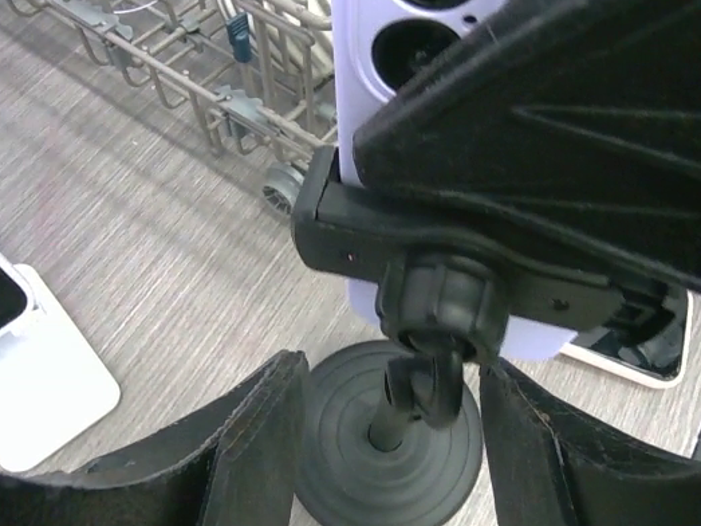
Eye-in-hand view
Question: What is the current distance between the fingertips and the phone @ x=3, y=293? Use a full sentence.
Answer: From the fingertips, the distance to the phone @ x=3, y=293 comes to 7.9in.

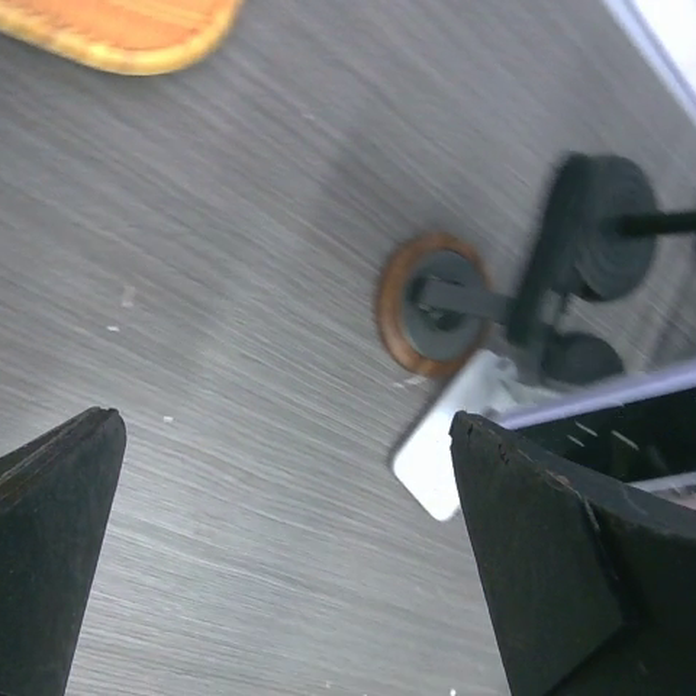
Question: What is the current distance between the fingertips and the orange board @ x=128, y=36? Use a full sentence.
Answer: From the fingertips, the distance to the orange board @ x=128, y=36 comes to 8.1in.

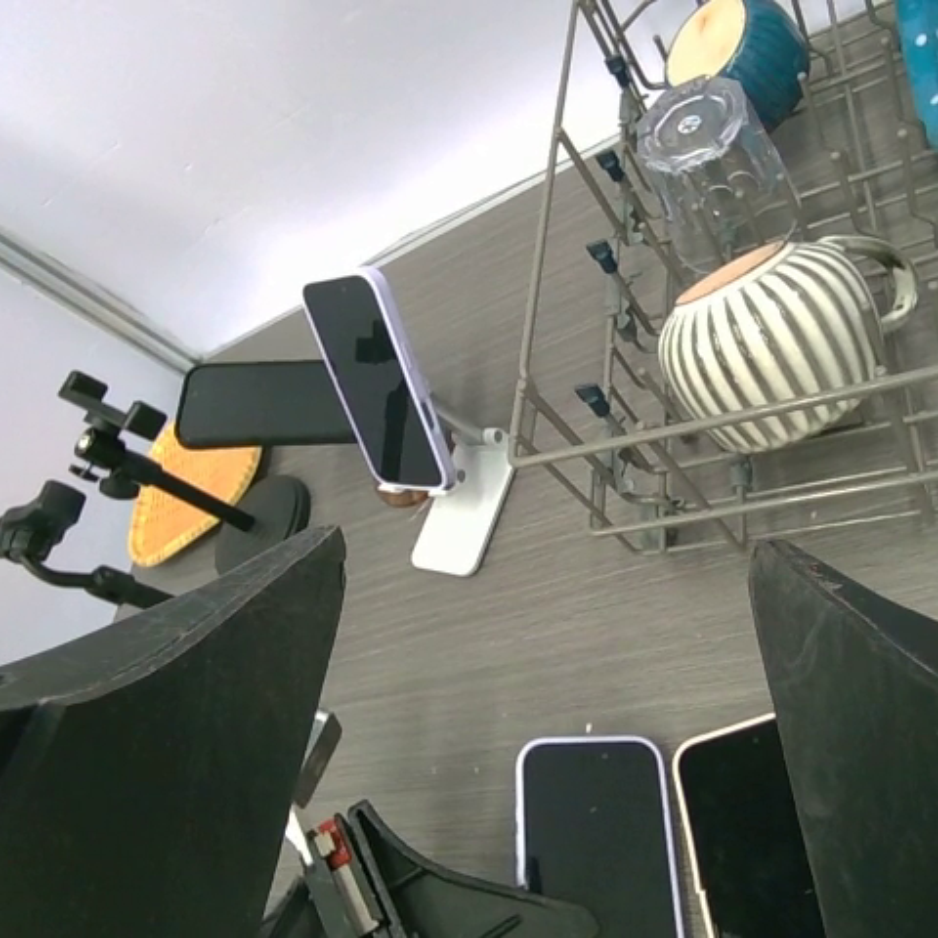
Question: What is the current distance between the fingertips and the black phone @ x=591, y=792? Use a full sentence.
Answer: From the fingertips, the distance to the black phone @ x=591, y=792 comes to 11.4in.

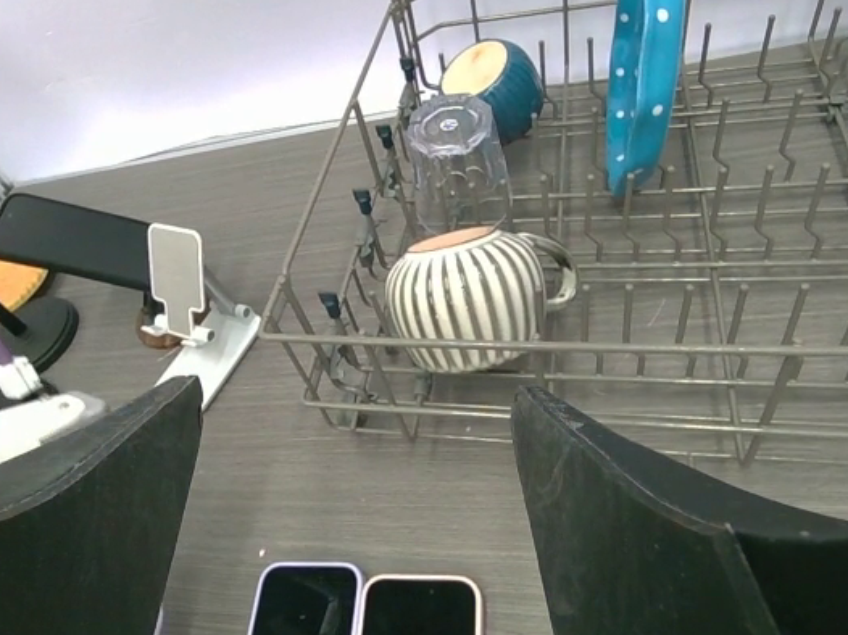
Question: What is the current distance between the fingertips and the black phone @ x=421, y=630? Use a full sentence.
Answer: From the fingertips, the distance to the black phone @ x=421, y=630 comes to 11.0in.

